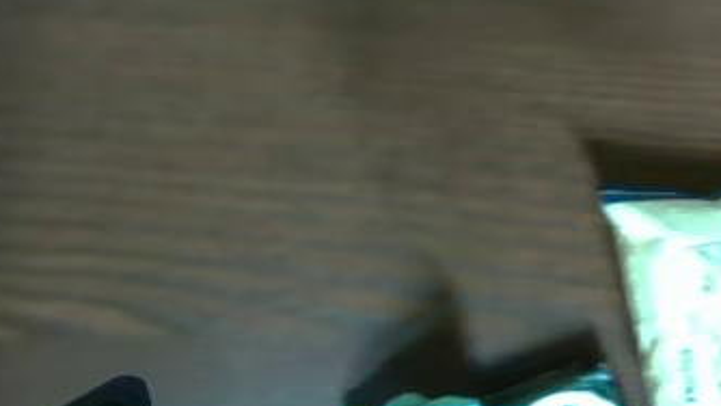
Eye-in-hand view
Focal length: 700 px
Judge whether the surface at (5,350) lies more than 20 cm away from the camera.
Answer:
Yes
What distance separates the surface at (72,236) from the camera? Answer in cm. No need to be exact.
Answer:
33 cm
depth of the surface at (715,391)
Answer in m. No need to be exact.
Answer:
0.26 m
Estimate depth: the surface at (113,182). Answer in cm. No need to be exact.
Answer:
33 cm
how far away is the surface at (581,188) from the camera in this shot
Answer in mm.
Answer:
321 mm
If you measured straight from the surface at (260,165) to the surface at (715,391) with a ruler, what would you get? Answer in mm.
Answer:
217 mm
